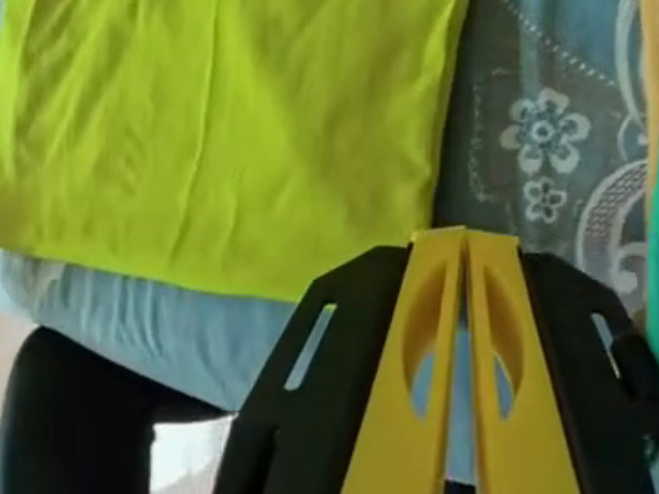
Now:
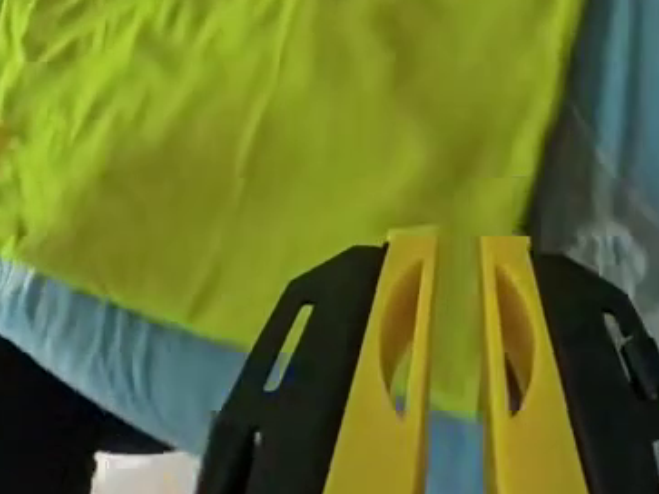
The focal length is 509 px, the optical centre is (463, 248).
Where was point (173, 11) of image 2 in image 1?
[134, 0]
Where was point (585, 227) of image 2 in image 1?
[517, 101]
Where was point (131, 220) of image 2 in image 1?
[125, 195]
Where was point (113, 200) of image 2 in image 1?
[110, 182]
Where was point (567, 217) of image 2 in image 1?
[496, 93]
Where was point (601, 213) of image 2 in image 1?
[531, 82]
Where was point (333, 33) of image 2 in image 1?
out of view
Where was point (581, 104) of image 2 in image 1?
out of view
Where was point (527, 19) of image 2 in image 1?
out of view
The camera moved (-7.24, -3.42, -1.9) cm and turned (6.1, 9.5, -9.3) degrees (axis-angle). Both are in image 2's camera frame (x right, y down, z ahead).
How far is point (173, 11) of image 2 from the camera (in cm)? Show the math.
Same point in image 1: (134, 0)
Lens distortion: too large to triangulate
Depth ≈ 36.9 cm
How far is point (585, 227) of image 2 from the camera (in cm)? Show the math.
Same point in image 1: (517, 101)
Lens distortion: small
With the camera's turn undone = (517, 101) rotated by (-6.1, -9.5, 9.3) degrees = (450, 162)
Disparity in x = 450 - 585 = -135 px
Pixels from centre = 450 - 463 = -13 px
Depth = (focal length · move right - pixels from centre · move ahead) / disparity = (509 · (-7.24) - (-13) · (-1.9)) / (-135) = (-3685.16 - 24.7) / (-135) = -3709.86 / (-135) = 27.5 cm
